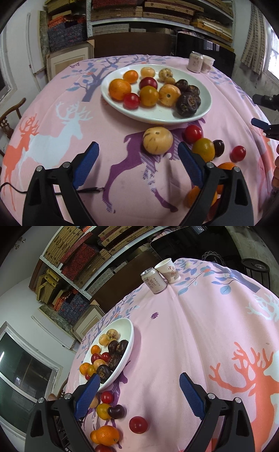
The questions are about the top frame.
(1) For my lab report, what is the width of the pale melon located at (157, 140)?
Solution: 1.6 inches
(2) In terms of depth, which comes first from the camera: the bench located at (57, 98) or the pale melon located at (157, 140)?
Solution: The pale melon
